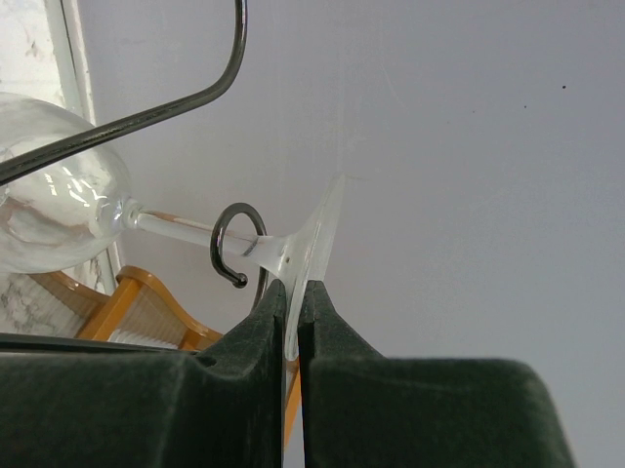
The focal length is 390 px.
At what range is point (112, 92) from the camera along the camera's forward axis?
0.449m

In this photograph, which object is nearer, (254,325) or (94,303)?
(254,325)

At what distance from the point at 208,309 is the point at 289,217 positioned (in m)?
0.186

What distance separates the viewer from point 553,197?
1.147ft

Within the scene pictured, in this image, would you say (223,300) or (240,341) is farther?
(223,300)

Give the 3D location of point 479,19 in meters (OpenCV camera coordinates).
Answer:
(0.139, -0.184, 0.322)

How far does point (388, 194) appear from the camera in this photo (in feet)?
1.299

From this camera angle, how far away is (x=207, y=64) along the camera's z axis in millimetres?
405

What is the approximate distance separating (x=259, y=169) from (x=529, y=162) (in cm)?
27.0

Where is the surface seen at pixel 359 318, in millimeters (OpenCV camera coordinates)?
(54, 98, 455)

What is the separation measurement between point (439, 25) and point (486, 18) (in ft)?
0.124

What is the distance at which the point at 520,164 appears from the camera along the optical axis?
0.349 meters

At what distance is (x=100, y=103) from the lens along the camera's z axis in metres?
0.457

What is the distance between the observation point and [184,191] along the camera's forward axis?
46.7 cm

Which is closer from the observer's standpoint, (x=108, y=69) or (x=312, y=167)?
(x=312, y=167)

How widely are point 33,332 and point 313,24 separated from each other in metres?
0.437

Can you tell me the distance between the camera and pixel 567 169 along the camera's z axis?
0.339m

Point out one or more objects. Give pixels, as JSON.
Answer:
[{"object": "rack", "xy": [217, 249]}]
